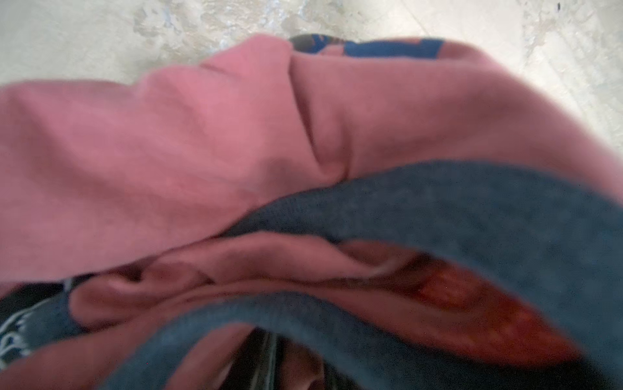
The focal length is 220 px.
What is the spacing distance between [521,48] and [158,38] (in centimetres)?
24.6

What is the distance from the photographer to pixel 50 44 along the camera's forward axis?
0.098m

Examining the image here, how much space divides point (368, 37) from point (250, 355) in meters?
0.161

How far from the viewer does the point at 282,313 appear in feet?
0.233

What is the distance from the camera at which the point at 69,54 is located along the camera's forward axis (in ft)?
0.328

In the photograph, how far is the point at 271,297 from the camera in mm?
77

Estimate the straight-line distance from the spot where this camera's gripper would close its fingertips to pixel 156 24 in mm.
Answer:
146

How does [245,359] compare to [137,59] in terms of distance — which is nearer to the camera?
[245,359]

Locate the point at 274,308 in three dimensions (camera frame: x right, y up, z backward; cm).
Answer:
(-0.8, -3.7, -7.3)

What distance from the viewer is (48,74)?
9.8cm

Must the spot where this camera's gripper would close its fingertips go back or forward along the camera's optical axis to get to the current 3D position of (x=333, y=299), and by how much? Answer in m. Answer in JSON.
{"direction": "back", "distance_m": 0.018}

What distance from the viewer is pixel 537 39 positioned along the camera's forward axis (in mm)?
168

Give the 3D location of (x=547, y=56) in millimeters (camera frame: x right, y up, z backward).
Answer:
(194, 96, -171)

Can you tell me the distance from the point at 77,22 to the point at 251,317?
5.67 inches

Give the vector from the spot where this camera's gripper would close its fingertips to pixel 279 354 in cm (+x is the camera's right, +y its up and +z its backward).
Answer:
(-0.6, -0.3, 1.8)

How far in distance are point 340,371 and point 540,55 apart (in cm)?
25.1

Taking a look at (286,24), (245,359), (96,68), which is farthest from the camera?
(286,24)

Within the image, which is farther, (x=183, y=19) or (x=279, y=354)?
(x=183, y=19)

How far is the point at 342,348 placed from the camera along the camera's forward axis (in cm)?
6.2

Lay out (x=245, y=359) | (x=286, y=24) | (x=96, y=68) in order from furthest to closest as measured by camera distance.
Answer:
(x=286, y=24) → (x=96, y=68) → (x=245, y=359)

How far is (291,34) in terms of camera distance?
0.407 feet

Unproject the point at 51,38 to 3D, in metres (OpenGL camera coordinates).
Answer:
(-0.112, 0.064, -0.098)

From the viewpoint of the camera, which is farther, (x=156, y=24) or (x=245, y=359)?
(x=156, y=24)

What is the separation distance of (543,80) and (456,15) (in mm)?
91

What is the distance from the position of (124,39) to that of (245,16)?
0.060 metres

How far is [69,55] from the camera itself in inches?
3.93
